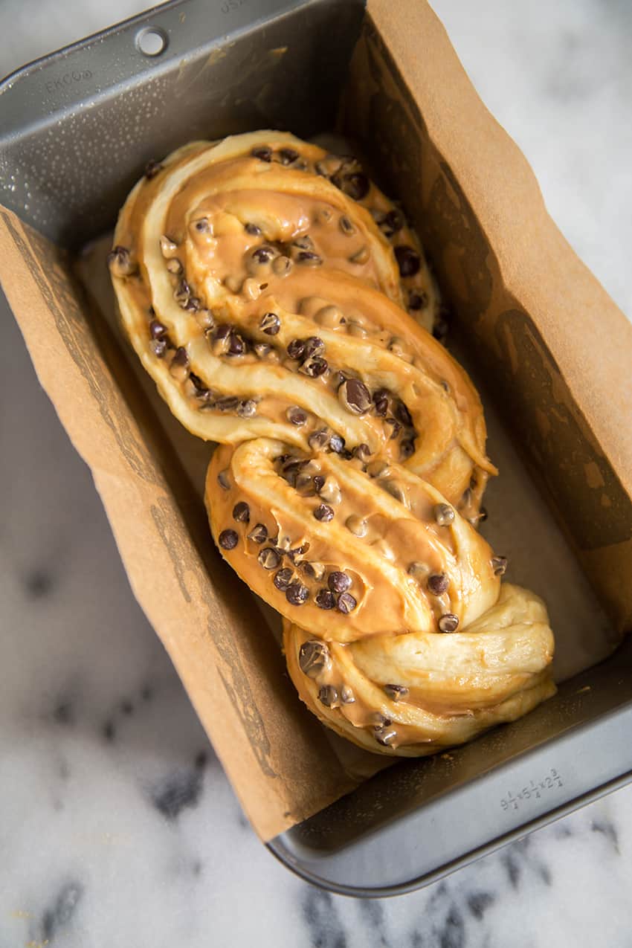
<question>How long is the braided dough loaf located at (331,435), measured along its longest visible side? A rough figure will do.</question>
<answer>In real life, the braided dough loaf located at (331,435) is about 20 cm long.</answer>
<question>the depth at the braided dough loaf located at (331,435)? A rough figure will do.</question>
<answer>The distance between the lens and the braided dough loaf located at (331,435) is 36 cm.</answer>
<question>will need to grip the braided dough loaf located at (331,435), how wide is it
A rough figure will do.</question>
<answer>A gripper closing on the braided dough loaf located at (331,435) needs an opening of about 9 cm.</answer>
